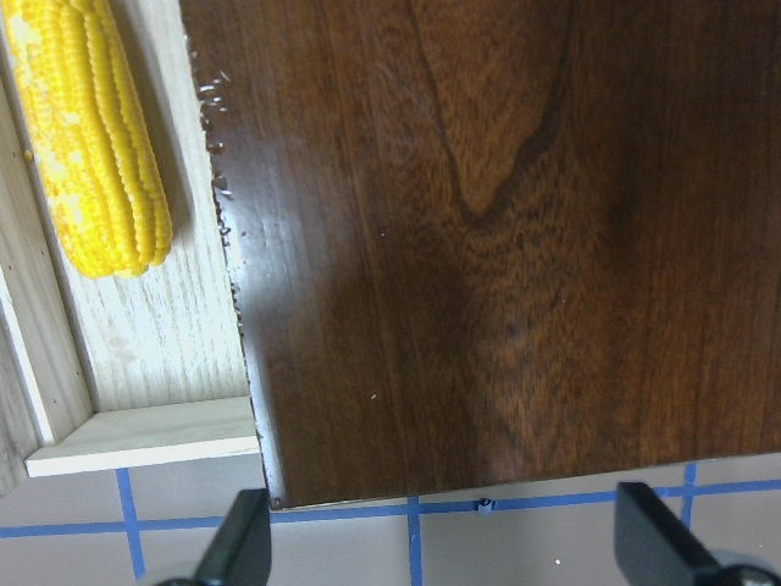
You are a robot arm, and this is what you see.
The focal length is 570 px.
You point straight at the corn @ column 93, row 155 after moving fifteen centimetres left and eleven centimetres up.
